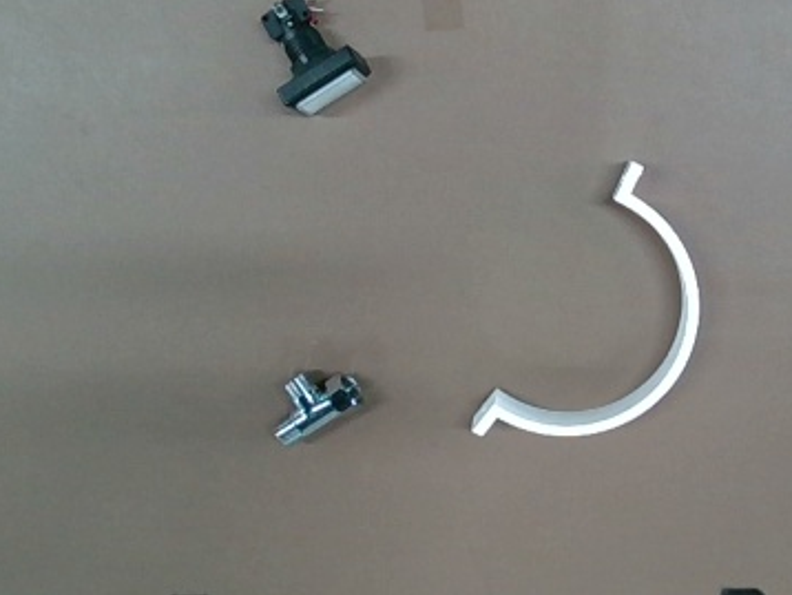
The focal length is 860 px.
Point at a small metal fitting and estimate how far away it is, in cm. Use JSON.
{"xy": [324, 401], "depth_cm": 53.5}
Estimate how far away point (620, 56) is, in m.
0.514
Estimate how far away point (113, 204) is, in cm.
53.4
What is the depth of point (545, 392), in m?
0.550
